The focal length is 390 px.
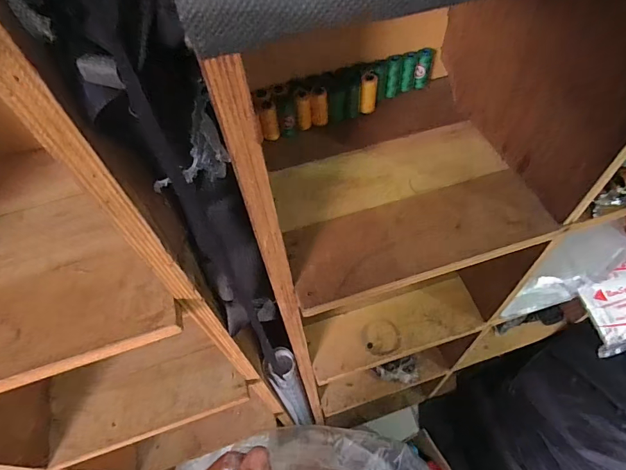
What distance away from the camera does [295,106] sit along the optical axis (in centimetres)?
53.5

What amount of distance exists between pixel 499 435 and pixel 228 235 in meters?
0.993

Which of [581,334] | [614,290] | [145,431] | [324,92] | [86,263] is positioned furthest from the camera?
[581,334]

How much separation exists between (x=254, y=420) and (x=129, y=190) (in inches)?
31.66

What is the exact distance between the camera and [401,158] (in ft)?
1.710

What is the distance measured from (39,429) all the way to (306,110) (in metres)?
0.619

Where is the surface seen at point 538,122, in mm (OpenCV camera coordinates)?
(258, -129, 439)

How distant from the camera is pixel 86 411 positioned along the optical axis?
0.630 m

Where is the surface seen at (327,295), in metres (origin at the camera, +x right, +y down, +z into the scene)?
(0.016, 0.066, 0.424)

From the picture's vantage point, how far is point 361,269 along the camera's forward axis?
43.7 centimetres

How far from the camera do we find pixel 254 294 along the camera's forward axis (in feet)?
1.432

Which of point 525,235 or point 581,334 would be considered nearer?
point 525,235

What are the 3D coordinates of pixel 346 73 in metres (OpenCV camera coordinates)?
(0.048, -0.228, 0.544)

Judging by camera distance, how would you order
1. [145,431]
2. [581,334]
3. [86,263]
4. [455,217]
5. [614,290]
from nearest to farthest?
[86,263] < [455,217] < [145,431] < [614,290] < [581,334]

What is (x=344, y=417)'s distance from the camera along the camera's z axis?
1150mm

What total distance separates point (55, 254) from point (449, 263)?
43.5 centimetres

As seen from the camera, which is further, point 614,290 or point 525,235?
point 614,290

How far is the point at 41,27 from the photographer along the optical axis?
0.187 metres

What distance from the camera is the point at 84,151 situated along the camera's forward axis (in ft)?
0.763

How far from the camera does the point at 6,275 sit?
1.339 feet

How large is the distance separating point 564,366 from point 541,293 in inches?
11.55

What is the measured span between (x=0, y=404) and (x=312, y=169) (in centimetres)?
52.0

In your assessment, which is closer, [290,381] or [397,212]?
[397,212]
